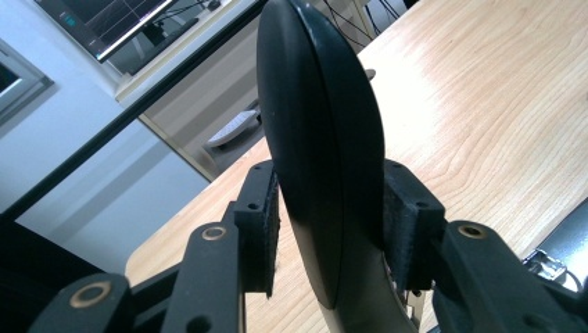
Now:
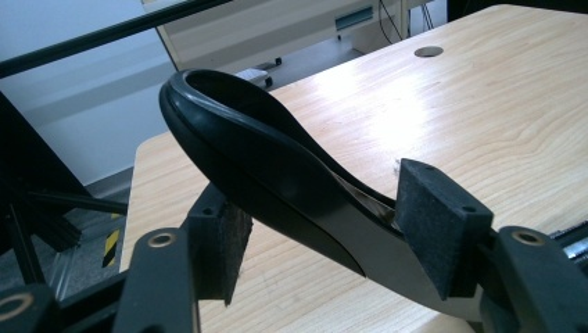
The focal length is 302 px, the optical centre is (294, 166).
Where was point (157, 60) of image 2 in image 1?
[147, 145]
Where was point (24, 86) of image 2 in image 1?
[41, 213]
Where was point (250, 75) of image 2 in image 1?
[241, 119]
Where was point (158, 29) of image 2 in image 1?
[140, 118]
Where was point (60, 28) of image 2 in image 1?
[56, 151]
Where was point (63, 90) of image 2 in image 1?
[77, 202]
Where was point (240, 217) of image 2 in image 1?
on the gripper
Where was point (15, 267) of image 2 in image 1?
out of view
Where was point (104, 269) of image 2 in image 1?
out of view
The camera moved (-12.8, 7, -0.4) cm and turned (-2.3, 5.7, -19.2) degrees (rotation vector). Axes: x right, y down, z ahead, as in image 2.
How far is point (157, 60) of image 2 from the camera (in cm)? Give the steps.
Same point in image 1: (147, 145)
Lens distortion: small
With the camera's turn undone = (147, 145) rotated by (2.3, -5.7, 19.2) degrees = (126, 76)
Disparity in x = 126 − 157 = -31 px
Pixels from centre = 126 − 294 = -168 px
Depth = (focal length × move right − pixels from centre × move ahead) / disparity = (302 × (-12.8) − (-168) × (-0.4)) / (-31) = (-3865.6 − 67.2) / (-31) = -3932.8 / (-31) = 126.9 cm
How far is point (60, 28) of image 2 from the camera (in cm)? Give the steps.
Same point in image 1: (56, 151)
Lens distortion: small
With the camera's turn undone = (56, 151) rotated by (2.3, -5.7, 19.2) degrees = (24, 47)
Disparity in x = 24 − 60 = -36 px
Pixels from centre = 24 − 294 = -270 px
Depth = (focal length × move right − pixels from centre × move ahead) / disparity = (302 × (-12.8) − (-270) × (-0.4)) / (-36) = (-3865.6 − 108) / (-36) = -3973.6 / (-36) = 110.4 cm
